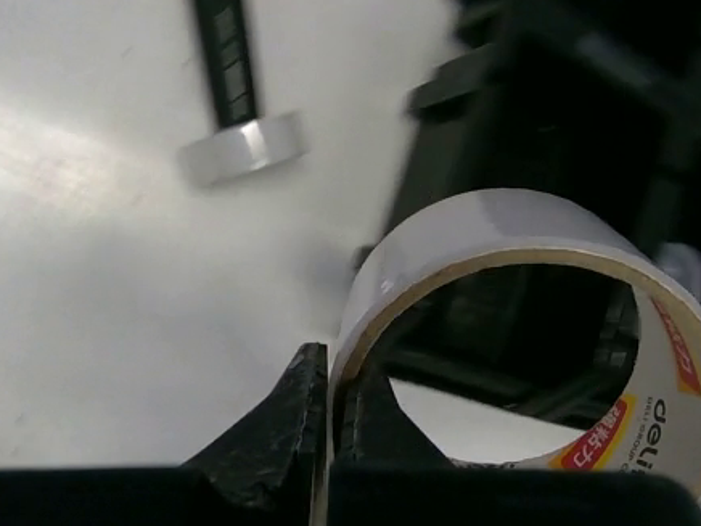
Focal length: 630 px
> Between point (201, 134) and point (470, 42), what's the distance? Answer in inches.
6.1 in.
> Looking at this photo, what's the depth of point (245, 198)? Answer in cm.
31.7 cm.
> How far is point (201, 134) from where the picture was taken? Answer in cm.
30.8 cm.
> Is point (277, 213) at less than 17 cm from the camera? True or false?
False.
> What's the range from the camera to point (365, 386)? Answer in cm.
11.5 cm.
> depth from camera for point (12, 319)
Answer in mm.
283 mm.
